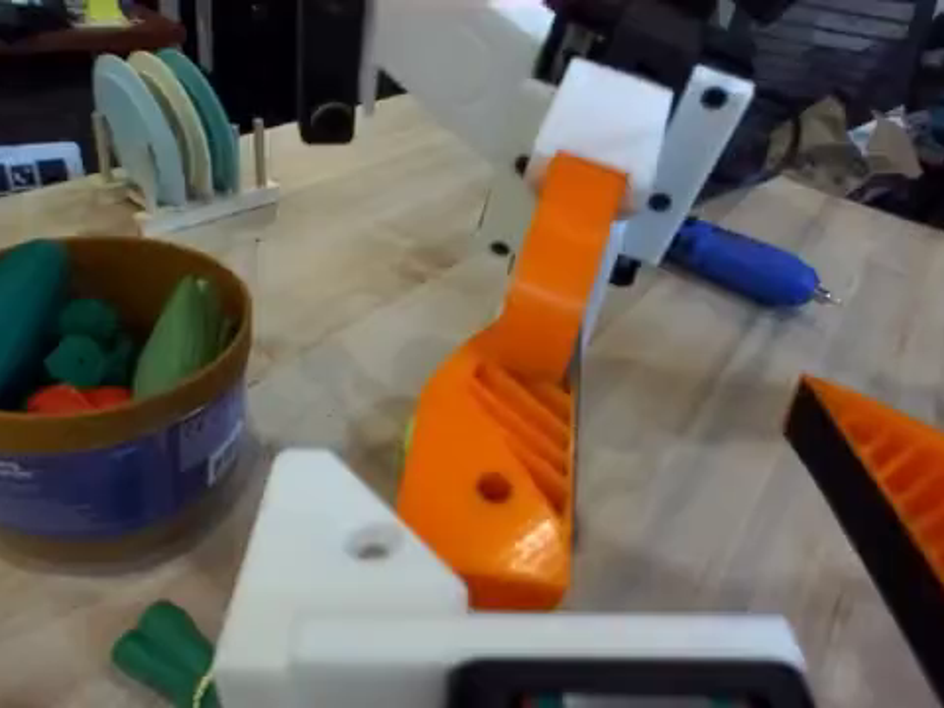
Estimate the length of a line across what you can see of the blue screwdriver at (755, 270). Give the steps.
Actual size ≈ 4.5 cm
Opposite edges: (745, 296), (766, 245)
Size in the image = √((766 - 745)² + (296 - 245)²) = 55 px
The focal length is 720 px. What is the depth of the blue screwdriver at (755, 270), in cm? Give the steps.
Depth = focal length × actual size / size in the image = 720 × 4.5 / 55 = 58.9 cm
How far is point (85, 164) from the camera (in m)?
1.428
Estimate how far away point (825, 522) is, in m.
0.408
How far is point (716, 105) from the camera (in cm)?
21.7
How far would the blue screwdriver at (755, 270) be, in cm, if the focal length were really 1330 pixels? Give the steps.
Depth = focal length × actual size / size in the image = 1330 × 4.5 / 55 = 108.8 cm
